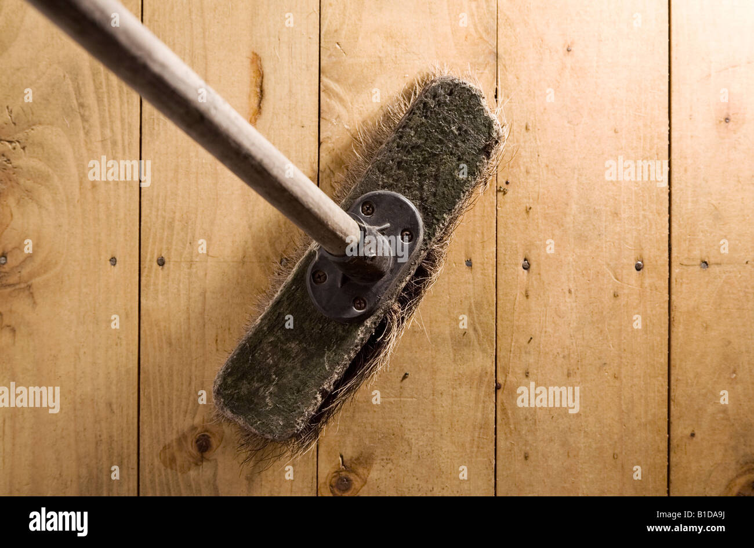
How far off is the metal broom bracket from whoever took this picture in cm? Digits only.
41.8
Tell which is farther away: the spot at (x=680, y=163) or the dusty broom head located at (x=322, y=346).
spot at (x=680, y=163)
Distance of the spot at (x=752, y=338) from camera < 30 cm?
No
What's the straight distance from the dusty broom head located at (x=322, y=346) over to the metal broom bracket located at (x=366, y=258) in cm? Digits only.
7.2
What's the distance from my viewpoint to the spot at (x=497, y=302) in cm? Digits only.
52.1
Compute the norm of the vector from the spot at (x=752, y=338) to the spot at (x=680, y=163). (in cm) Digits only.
14.8
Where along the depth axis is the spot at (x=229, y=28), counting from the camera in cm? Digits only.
51.4
